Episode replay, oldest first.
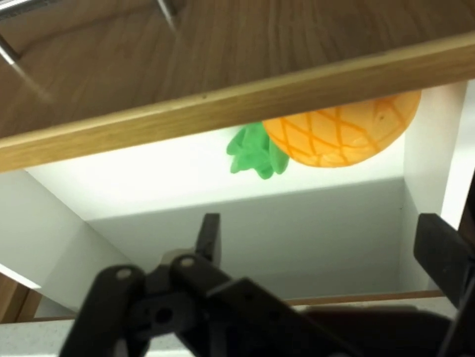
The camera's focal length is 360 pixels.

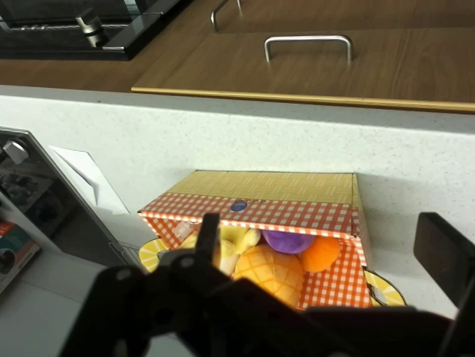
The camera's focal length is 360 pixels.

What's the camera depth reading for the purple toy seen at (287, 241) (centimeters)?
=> 41.1 cm
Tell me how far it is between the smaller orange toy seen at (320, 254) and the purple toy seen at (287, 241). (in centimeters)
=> 5.8 cm
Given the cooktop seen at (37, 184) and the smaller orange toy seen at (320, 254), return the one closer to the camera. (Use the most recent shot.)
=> the smaller orange toy
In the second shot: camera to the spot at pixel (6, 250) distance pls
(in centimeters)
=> 109.0 cm
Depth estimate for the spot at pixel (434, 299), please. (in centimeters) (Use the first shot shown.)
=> 24.4 cm
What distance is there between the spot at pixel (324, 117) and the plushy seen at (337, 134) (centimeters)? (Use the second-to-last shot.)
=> 1.2 cm
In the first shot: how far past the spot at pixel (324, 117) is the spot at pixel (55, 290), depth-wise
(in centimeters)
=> 18.4 cm
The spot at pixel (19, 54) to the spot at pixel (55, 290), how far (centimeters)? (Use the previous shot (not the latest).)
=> 25.1 cm
